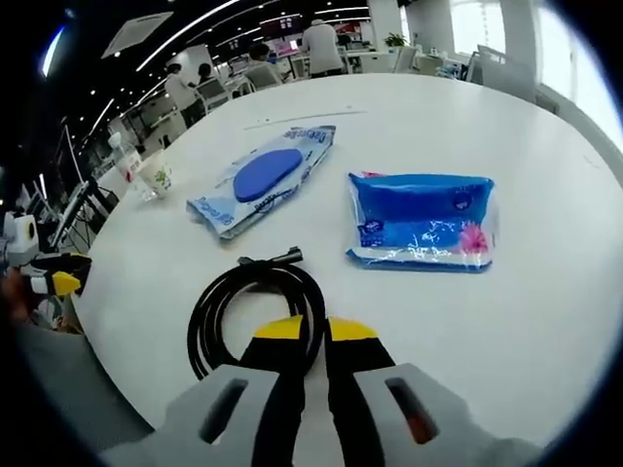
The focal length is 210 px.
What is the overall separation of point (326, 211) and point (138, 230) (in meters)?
0.35

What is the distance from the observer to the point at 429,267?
0.14 metres

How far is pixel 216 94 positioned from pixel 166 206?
2805 millimetres

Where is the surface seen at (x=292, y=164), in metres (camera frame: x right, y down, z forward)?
(-0.029, -0.084, 0.255)

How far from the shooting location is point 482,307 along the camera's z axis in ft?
0.35

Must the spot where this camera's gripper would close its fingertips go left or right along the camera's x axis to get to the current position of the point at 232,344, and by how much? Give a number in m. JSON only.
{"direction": "left", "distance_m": 0.076}

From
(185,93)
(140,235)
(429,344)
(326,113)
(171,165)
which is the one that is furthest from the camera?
(185,93)

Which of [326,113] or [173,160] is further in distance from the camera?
[173,160]

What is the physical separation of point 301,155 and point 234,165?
10.6 cm

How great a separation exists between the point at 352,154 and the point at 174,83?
11.685ft

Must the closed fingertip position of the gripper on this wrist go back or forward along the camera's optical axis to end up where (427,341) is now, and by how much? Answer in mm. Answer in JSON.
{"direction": "back", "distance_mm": 20}

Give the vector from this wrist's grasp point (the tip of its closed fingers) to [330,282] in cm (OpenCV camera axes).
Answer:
(0.1, -1.5, 2.7)

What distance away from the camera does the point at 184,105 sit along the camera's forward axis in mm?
2357

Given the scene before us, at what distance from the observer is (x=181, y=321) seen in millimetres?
153

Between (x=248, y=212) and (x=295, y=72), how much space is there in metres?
2.49

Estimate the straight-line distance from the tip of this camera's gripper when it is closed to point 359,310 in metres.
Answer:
0.02

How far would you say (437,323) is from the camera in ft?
0.38

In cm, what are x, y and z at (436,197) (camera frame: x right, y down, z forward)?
(9.8, -2.7, 14.5)

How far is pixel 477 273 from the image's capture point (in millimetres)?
126

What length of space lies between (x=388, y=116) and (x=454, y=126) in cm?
12.8

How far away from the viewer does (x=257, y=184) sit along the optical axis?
0.794 ft

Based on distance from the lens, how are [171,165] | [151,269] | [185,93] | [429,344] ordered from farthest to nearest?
[185,93]
[171,165]
[151,269]
[429,344]

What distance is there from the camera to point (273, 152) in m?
0.28

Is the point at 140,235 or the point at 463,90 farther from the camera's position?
the point at 463,90

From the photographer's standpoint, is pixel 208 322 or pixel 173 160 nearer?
pixel 208 322

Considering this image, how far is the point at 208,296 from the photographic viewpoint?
149 millimetres

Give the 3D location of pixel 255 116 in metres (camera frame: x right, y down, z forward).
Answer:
(-0.165, -0.318, 0.496)
